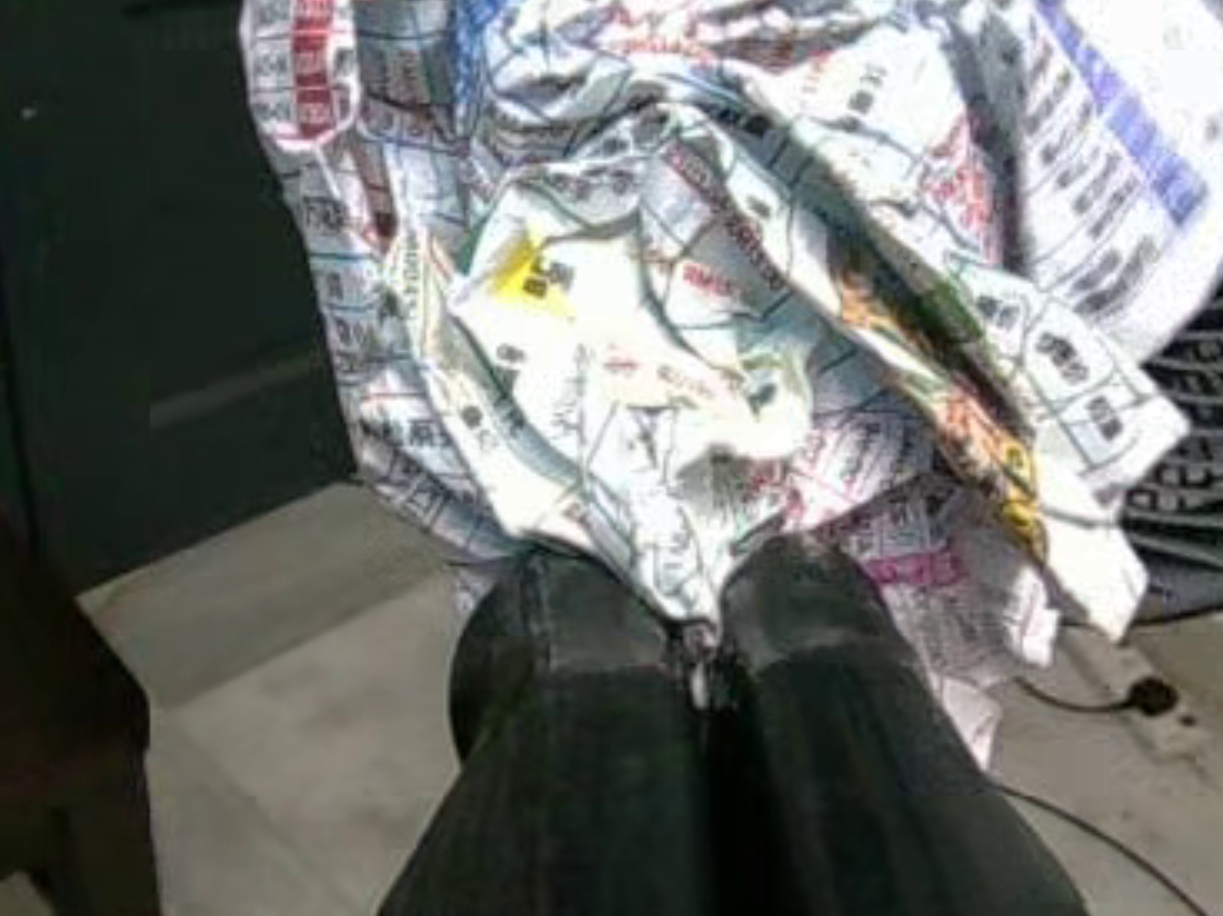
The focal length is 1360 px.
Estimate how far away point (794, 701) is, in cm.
7.5
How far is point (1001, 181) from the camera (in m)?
0.104
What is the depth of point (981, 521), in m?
0.101
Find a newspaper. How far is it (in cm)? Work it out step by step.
Position in the image: (764, 128)
Opposite edges: (245, 23), (1185, 320)
Size in pixels = sqrt((1185 - 245)**2 + (320 - 23)**2) = 986 px
Real size ~ 7.6 cm
Depth = focal length * real size / size in pixels = 1360 * 7.6 / 986 = 10.5 cm
